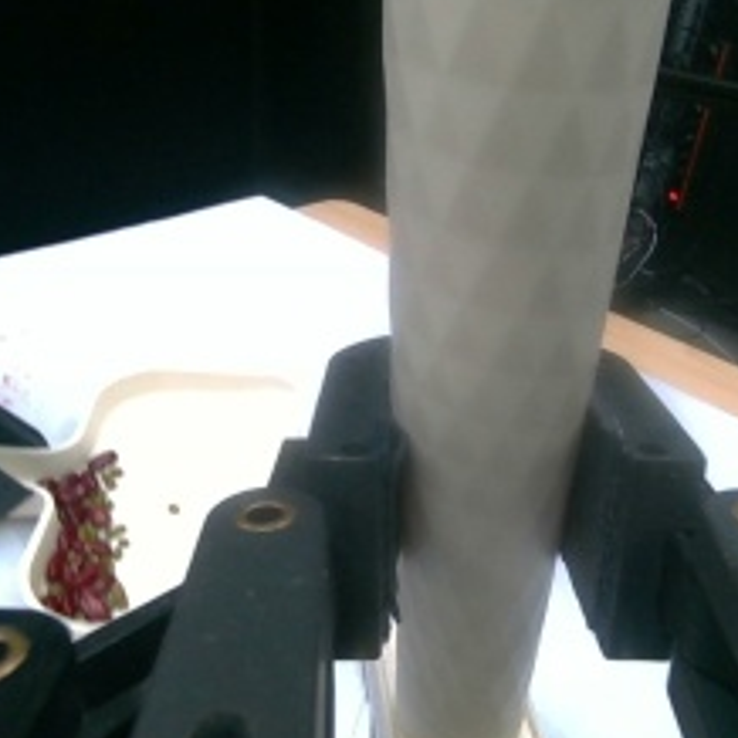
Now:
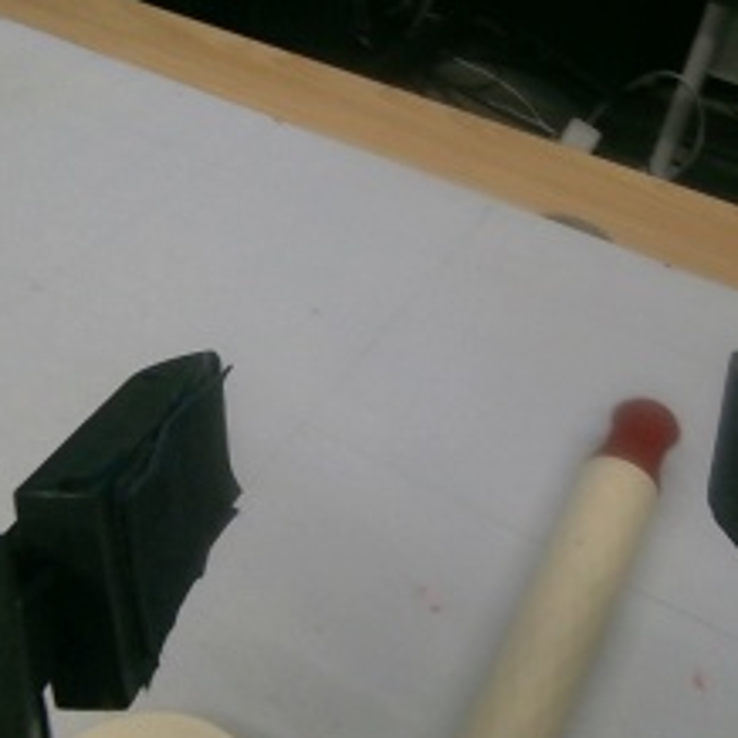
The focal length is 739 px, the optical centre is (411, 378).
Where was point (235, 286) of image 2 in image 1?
hidden
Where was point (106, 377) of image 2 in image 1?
hidden
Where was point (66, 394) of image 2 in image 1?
hidden
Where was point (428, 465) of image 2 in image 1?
out of view
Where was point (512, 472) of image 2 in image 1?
out of view
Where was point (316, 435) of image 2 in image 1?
hidden
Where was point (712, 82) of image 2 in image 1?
out of view
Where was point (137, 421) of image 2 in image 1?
on the gripper
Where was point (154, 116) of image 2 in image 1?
hidden
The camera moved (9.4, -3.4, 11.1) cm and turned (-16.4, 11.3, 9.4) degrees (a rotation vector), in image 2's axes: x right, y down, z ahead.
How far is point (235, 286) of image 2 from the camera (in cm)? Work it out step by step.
In image 1: hidden, so can't triangulate
Estimated depth ≈ 28.1 cm
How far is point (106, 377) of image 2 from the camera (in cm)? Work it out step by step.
In image 1: hidden, so can't triangulate
Estimated depth ≈ 24.7 cm
